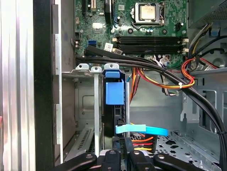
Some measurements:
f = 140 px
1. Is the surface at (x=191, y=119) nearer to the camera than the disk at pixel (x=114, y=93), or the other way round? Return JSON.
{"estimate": "disk at pixel (x=114, y=93)"}
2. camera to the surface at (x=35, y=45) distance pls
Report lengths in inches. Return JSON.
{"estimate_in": 5.7}
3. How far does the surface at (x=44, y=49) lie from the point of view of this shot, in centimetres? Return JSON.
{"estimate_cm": 14.4}
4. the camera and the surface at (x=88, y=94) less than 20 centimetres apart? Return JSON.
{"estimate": false}
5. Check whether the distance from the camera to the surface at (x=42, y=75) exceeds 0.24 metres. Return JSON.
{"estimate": false}
